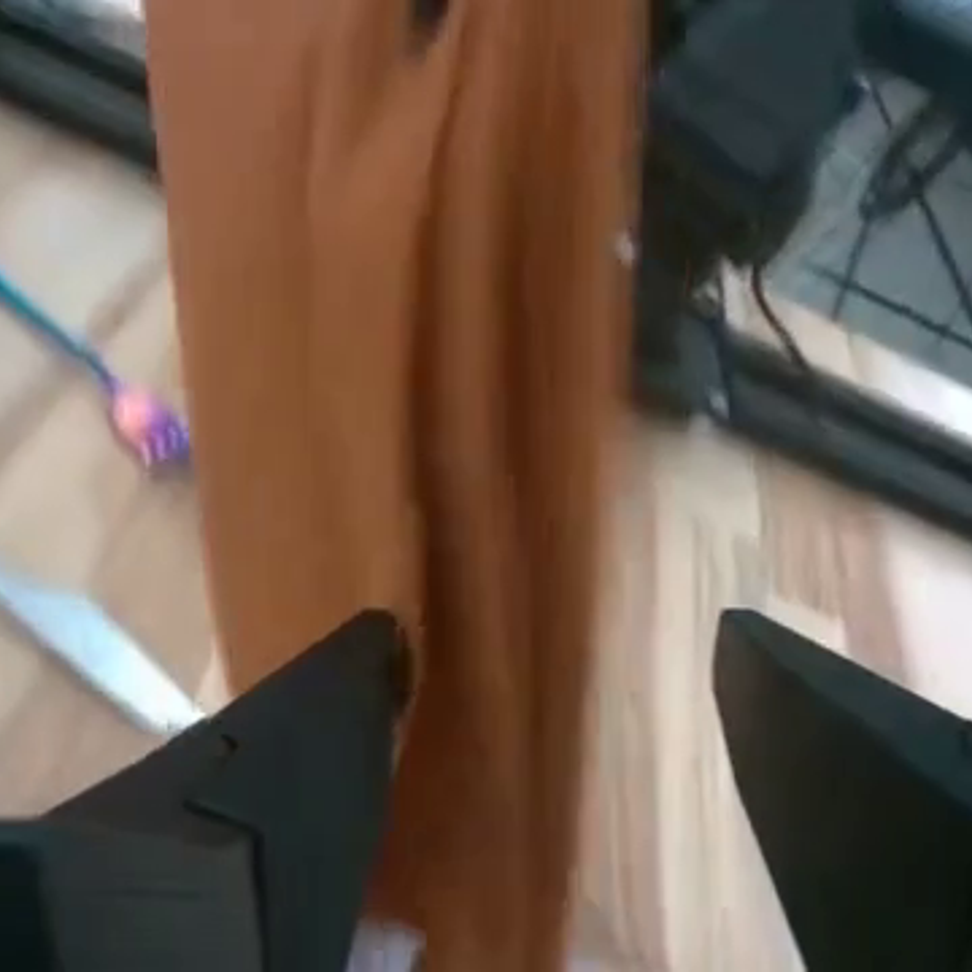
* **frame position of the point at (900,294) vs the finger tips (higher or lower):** higher
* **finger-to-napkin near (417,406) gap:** 3.4 centimeters
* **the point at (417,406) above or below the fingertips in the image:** above
